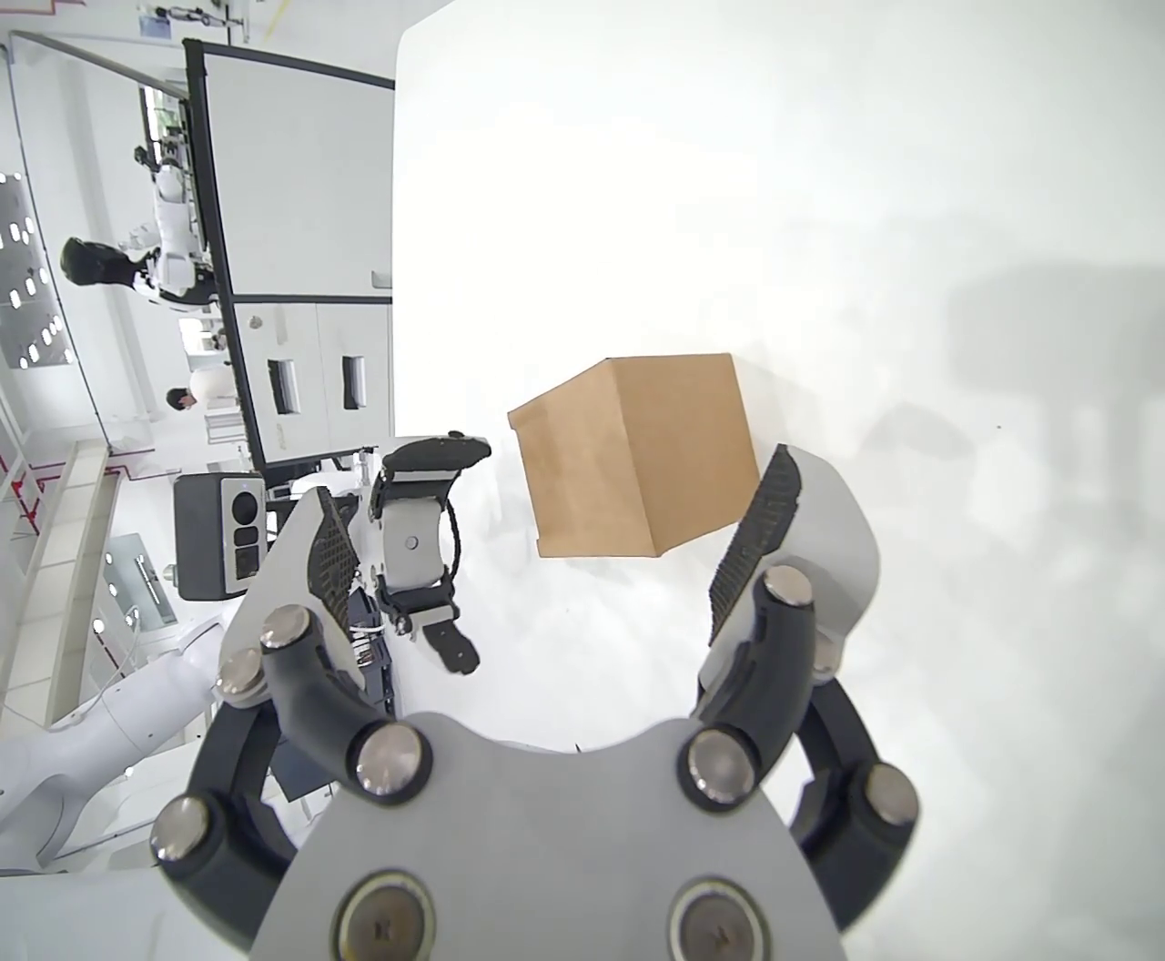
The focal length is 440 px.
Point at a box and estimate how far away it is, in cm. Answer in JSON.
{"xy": [637, 455], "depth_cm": 16.8}
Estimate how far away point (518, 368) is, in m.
0.38
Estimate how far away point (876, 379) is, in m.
0.16
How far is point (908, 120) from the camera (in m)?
0.14
